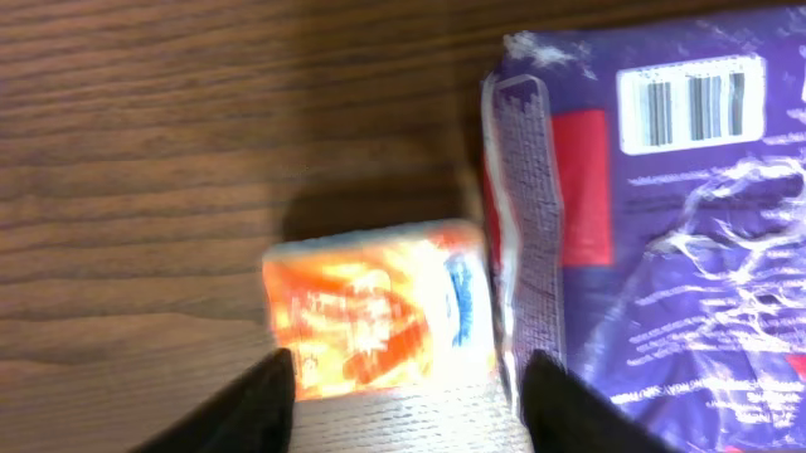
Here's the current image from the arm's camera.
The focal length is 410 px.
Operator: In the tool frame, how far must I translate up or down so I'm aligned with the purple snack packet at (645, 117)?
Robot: Up by 5.4 cm.
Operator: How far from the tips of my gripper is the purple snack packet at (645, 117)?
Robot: 8.0 cm.
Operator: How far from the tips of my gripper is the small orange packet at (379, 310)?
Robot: 3.5 cm.
